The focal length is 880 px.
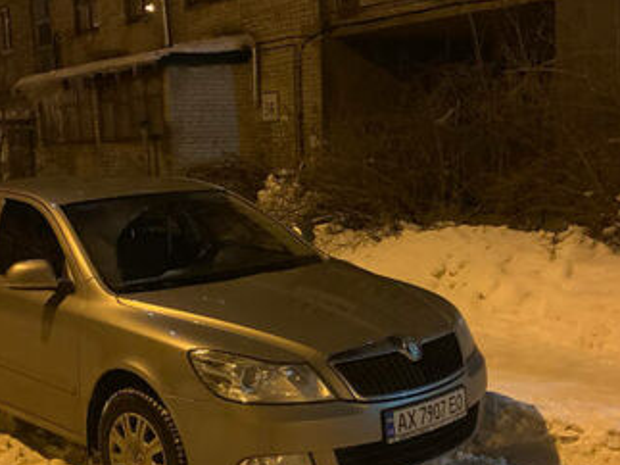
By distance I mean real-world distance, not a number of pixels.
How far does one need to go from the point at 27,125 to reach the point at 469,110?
17.1 m

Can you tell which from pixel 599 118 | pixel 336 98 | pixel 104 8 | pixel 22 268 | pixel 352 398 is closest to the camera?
pixel 352 398

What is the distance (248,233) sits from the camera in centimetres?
531

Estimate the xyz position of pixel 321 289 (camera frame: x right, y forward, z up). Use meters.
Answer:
(0.06, 4.51, -0.29)

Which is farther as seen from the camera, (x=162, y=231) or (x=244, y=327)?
(x=162, y=231)

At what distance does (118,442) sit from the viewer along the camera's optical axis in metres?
4.19

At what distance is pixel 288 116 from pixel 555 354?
11.3 meters

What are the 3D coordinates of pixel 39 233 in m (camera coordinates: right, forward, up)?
(-1.52, 4.87, 0.00)

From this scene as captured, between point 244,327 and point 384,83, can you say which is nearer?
point 244,327

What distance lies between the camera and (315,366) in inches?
149

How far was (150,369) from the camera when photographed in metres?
3.96

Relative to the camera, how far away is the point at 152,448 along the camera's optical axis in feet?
13.2

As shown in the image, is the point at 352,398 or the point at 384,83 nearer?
the point at 352,398

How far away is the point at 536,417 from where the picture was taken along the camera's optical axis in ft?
17.0

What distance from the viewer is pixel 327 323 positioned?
13.2ft

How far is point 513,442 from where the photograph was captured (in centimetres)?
506

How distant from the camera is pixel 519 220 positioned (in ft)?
32.1

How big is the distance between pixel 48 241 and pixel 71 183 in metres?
0.64

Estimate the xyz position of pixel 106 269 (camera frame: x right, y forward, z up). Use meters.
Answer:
(-1.06, 4.51, -0.19)

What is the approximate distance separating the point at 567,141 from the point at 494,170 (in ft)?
3.71

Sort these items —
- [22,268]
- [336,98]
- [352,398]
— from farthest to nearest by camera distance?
[336,98] > [22,268] > [352,398]

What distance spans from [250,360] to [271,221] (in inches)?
72.9

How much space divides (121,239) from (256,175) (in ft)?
35.9
